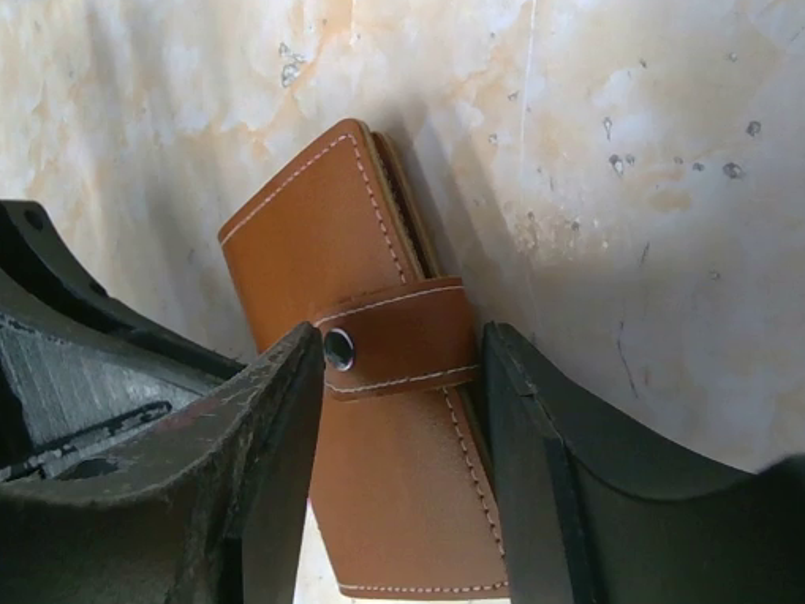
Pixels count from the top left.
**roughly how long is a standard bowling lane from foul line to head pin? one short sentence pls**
It's 60 feet, or about 18.3 metres.

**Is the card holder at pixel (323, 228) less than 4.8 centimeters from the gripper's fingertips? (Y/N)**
Y

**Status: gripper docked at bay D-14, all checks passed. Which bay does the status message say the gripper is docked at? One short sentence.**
The gripper is docked at bay D-14.

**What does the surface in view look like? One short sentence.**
It's a smooth, pale cream surface with tan mottling and small dark pits.

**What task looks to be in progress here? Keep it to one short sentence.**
The gripper seems to be picking up or placing a brown leather wallet.

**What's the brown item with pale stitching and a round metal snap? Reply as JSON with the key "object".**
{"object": "wallet"}

